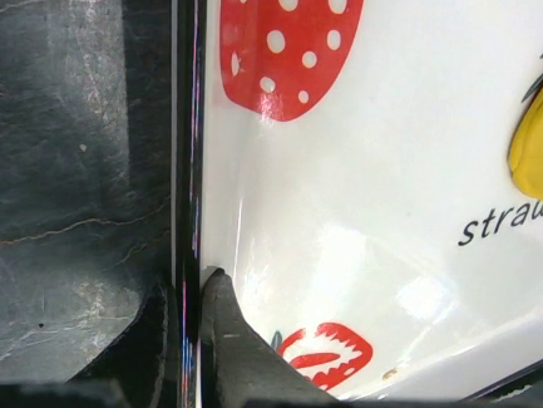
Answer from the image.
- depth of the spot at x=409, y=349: 0.241 metres
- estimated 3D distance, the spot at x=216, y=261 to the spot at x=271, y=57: 0.056 metres
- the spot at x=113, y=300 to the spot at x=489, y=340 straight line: 0.208 metres
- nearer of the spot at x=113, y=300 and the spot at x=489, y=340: the spot at x=113, y=300
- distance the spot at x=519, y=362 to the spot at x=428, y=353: 0.095 metres
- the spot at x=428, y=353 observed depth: 0.252 metres
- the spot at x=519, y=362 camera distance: 0.317 metres
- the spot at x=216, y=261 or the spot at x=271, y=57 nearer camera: the spot at x=271, y=57
